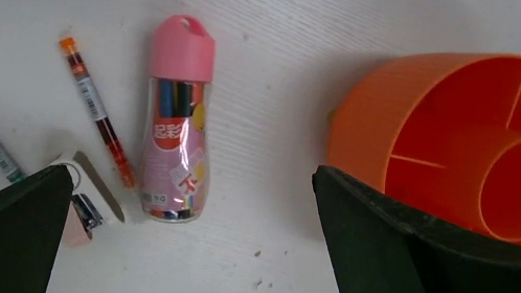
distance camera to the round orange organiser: 26.3 centimetres.
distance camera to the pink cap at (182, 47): 25.2 centimetres.
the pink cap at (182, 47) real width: 4.0 centimetres.
